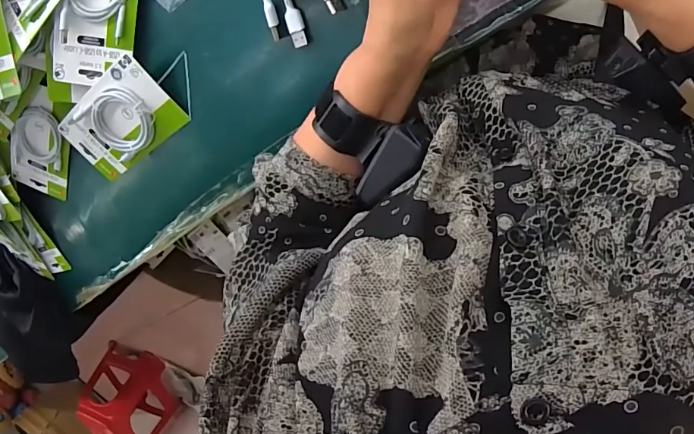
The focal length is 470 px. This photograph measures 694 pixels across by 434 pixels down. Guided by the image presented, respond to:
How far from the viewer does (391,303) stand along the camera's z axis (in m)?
0.225

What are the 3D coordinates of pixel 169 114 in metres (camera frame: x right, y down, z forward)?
(-0.190, -0.097, 0.458)

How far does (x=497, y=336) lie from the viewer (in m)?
0.196

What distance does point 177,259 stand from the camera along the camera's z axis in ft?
3.685

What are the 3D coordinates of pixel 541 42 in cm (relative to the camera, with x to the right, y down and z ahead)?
(17.4, -15.5, 37.3)

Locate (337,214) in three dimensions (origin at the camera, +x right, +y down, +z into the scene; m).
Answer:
(-0.007, -0.002, 0.370)

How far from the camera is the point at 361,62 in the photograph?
0.305 metres

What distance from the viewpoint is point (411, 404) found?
19.1cm

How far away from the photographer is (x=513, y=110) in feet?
0.931

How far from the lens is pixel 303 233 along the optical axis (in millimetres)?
365

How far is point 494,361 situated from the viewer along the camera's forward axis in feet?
0.618

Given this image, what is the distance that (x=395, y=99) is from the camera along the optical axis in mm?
331
